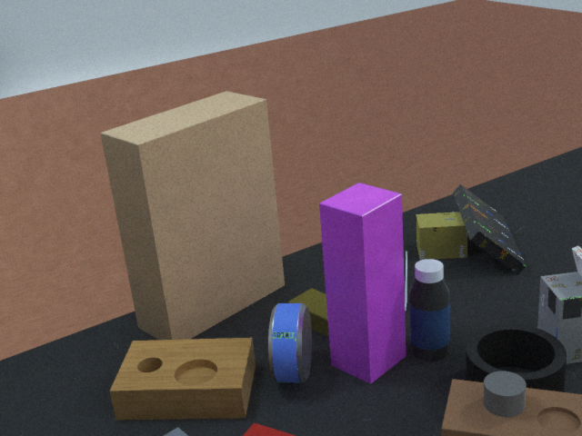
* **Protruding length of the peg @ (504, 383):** 2.2 centimeters
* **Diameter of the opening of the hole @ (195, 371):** 4.5 centimeters
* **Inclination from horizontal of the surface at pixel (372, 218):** 90°
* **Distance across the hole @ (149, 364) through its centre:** 2.7 centimeters
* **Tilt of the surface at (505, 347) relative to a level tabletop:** 90°
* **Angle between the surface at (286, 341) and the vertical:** 36°
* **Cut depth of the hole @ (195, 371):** 1.1 centimeters
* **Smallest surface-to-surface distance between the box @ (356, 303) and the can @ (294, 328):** 2.2 centimeters
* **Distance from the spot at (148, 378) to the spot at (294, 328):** 16.1 centimeters
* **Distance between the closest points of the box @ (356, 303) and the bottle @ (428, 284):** 0.8 centimeters
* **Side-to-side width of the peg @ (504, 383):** 3.5 centimeters
